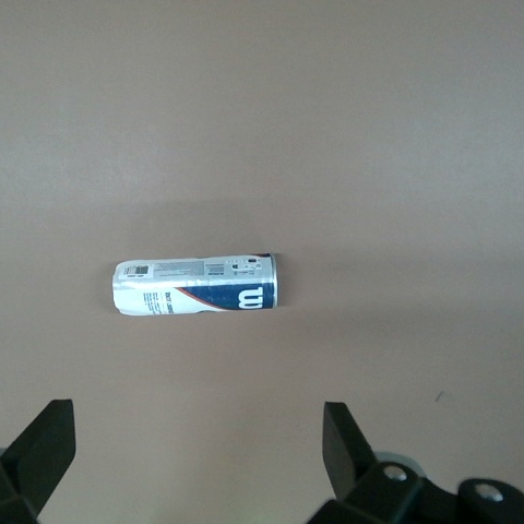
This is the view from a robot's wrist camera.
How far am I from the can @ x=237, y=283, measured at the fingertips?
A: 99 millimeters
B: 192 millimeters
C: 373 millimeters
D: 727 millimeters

C

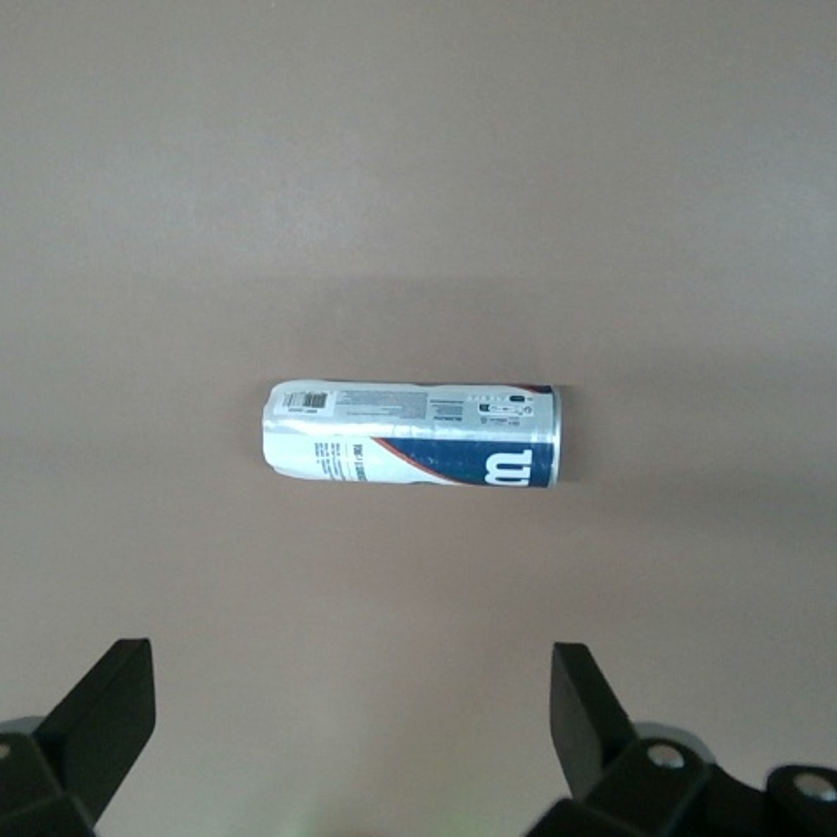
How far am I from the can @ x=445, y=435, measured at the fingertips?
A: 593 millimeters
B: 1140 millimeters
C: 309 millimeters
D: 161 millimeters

C

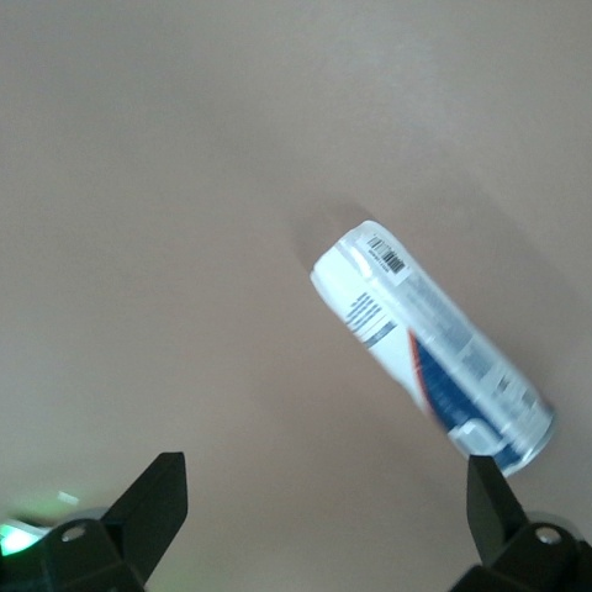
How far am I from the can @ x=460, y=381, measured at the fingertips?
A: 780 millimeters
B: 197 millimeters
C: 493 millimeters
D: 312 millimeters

B

